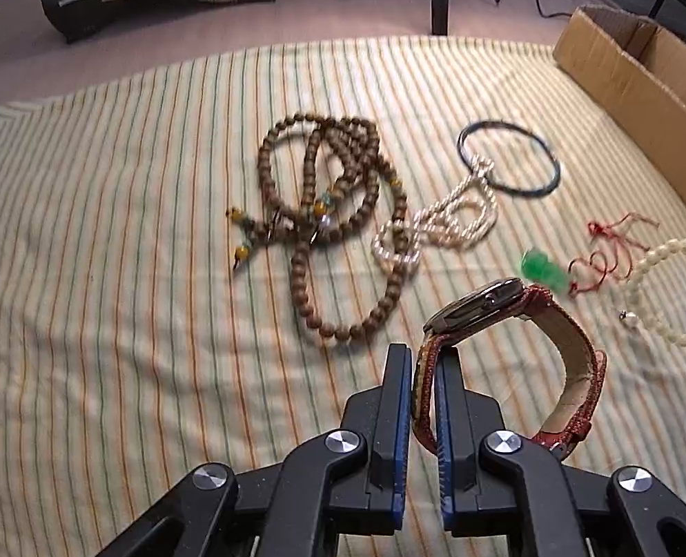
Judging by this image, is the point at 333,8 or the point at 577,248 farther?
the point at 333,8

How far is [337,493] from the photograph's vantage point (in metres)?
0.067

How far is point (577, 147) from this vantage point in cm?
26.6

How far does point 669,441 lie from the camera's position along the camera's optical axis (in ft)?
0.531

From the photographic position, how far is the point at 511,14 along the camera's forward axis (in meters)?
0.392

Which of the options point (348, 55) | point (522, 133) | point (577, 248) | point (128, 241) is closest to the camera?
point (128, 241)

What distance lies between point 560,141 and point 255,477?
0.964ft

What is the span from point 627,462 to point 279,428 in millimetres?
163

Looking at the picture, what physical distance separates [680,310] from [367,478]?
0.797 ft

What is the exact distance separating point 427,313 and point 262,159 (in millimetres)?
122

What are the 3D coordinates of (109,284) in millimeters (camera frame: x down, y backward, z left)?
(5, -185, 115)

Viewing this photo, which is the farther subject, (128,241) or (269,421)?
(128,241)

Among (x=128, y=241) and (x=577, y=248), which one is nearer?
(x=128, y=241)

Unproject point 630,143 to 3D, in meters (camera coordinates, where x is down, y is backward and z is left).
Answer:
(-0.112, -0.282, -0.236)

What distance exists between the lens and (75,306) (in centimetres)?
17.7

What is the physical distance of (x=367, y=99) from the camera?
10.57 inches

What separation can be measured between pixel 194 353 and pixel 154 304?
32 mm

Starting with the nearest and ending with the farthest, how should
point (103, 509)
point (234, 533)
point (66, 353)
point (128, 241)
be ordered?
point (234, 533)
point (103, 509)
point (66, 353)
point (128, 241)

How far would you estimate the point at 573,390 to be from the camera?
0.115 metres

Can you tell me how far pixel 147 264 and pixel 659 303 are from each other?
28.6cm

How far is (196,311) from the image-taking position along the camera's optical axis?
0.184 metres

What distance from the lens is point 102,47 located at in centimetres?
29.1

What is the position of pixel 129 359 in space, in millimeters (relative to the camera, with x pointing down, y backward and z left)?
(36, -169, 95)
